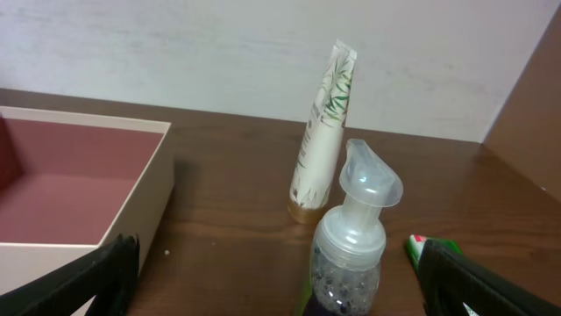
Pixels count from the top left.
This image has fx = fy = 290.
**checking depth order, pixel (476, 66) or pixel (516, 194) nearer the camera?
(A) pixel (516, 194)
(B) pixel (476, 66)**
A

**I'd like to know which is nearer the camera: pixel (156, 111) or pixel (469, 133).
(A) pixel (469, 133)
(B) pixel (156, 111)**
B

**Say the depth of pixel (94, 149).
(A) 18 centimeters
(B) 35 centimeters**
B

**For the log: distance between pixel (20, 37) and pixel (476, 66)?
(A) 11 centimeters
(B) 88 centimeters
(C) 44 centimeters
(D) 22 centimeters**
B

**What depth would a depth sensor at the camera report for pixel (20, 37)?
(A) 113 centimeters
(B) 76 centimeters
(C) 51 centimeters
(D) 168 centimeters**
C

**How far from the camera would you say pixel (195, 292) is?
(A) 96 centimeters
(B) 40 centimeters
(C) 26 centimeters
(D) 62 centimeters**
C

